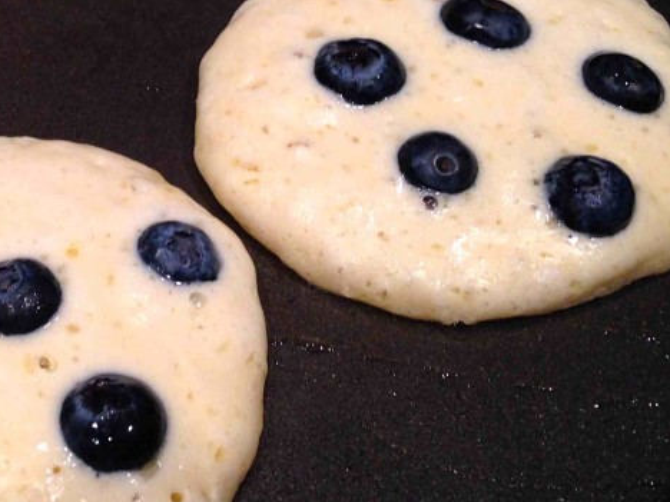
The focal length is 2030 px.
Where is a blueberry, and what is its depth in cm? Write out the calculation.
Location: (113, 422)
Edges: (63, 404), (163, 441)
Size in the image = sqrt((163 - 63)^2 + (441 - 404)^2) = 107 px
Actual size: about 1.5 cm
Depth = focal length * actual size / size in the image = 2030 * 1.5 / 107 = 28.5 cm
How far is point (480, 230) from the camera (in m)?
0.315
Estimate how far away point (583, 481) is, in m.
0.300
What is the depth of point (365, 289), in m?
0.315
